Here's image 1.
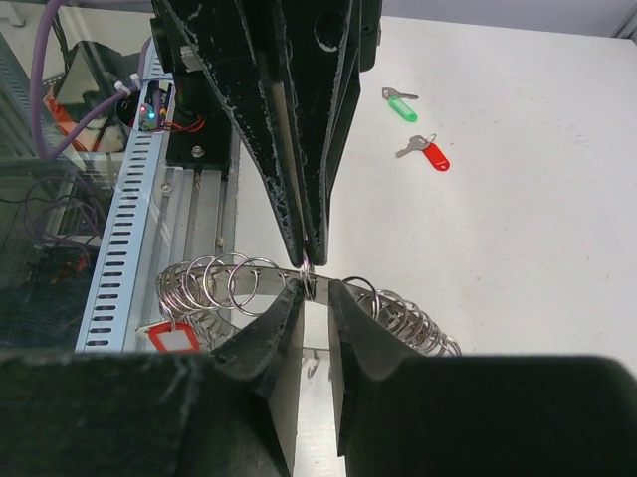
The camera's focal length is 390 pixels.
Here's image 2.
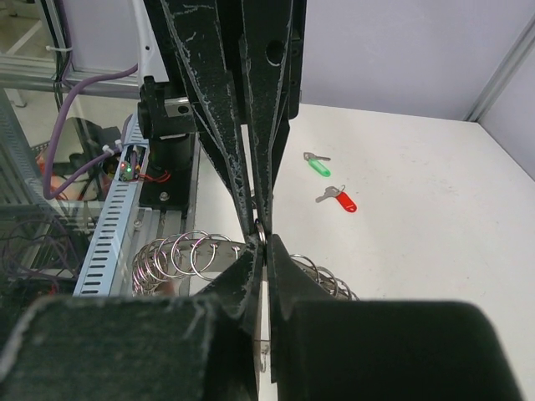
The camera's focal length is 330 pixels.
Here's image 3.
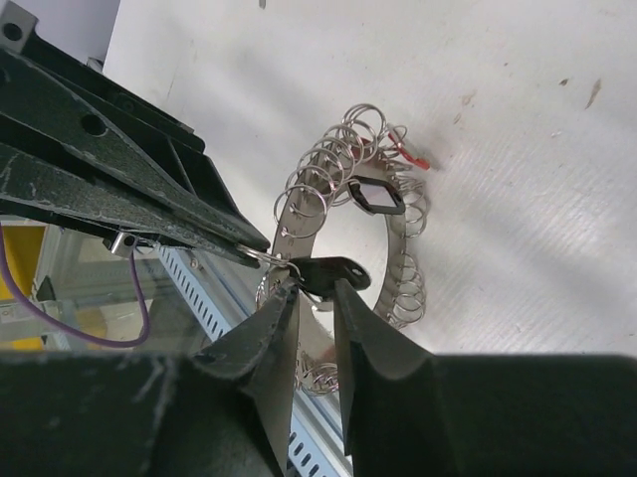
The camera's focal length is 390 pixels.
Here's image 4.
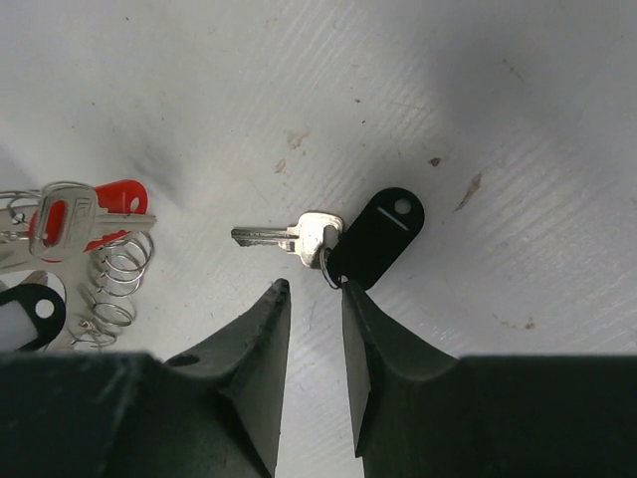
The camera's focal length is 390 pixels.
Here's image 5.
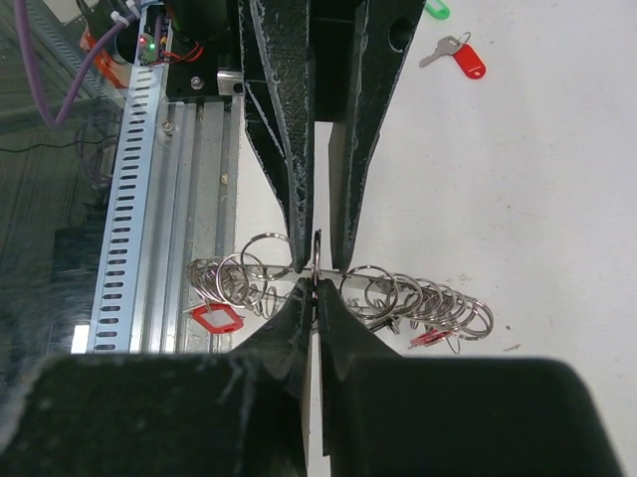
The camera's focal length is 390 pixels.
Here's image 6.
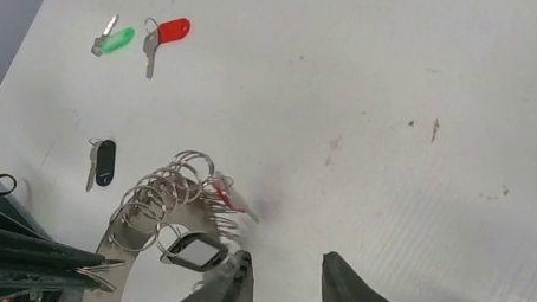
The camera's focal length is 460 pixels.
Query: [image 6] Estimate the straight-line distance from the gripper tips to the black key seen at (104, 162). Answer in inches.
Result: The fingertips are 14.0 in from the black key seen at (104, 162).
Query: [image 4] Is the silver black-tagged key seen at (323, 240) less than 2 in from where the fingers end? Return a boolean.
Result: true
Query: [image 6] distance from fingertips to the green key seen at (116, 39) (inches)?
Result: Around 17.5 in, I'd say.
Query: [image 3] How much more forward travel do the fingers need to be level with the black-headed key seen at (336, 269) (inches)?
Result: Something like 0.6 in.
